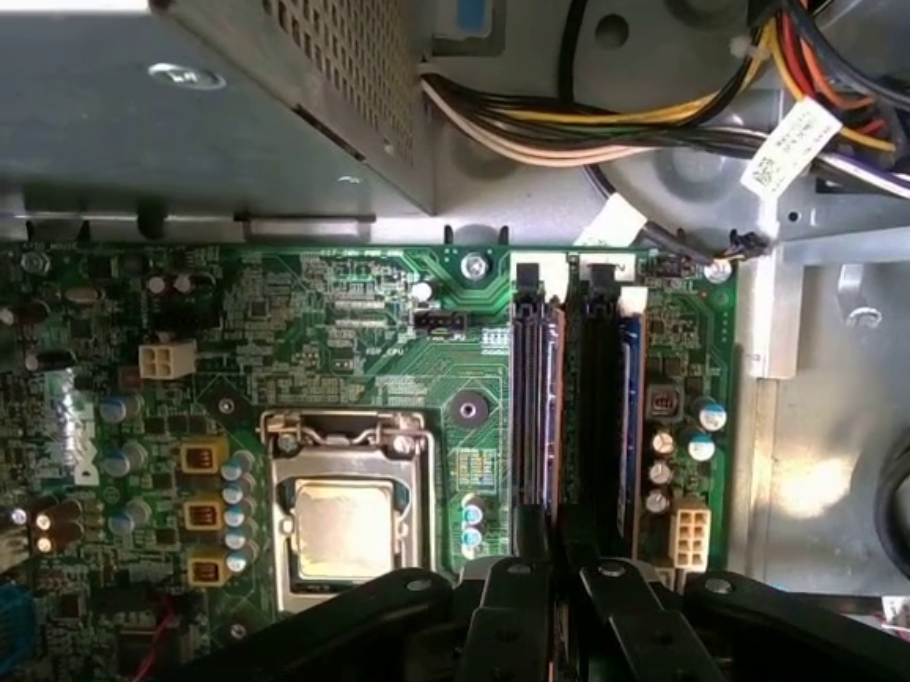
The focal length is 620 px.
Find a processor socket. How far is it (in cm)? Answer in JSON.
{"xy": [351, 471], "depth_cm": 19.0}
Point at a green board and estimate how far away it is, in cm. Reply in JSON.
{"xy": [295, 328], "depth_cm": 18.8}
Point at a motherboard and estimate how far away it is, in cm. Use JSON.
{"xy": [249, 430], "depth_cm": 19.3}
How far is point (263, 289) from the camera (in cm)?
18.7
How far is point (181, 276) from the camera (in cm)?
18.5
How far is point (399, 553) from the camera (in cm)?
19.3
